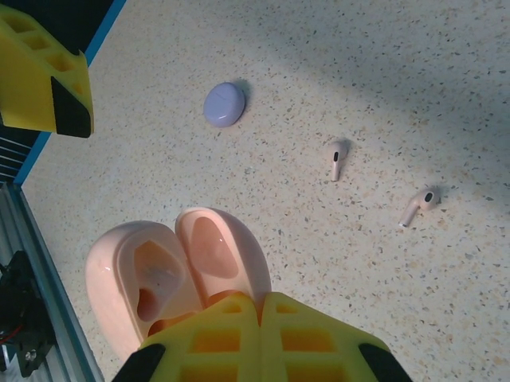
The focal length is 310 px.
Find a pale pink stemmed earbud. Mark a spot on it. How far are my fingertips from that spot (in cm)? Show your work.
Where the fingertips would meet: pixel (260, 309), depth: about 9.3 cm
Pale pink stemmed earbud: pixel (425, 199), depth: about 20.4 cm
Forward = object depth - fingertip depth = 20.4 - 9.3 = 11.1 cm
Right of the fingertips: about 11.0 cm
Down from the fingertips: about -3.1 cm
Distance = sqrt(forward^2 + right^2 + down^2) = sqrt(11.1^2 + 11.0^2 + (-3.1)^2) = 15.9 cm
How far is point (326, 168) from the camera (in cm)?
26.5
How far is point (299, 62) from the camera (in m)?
0.31
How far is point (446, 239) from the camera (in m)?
0.20
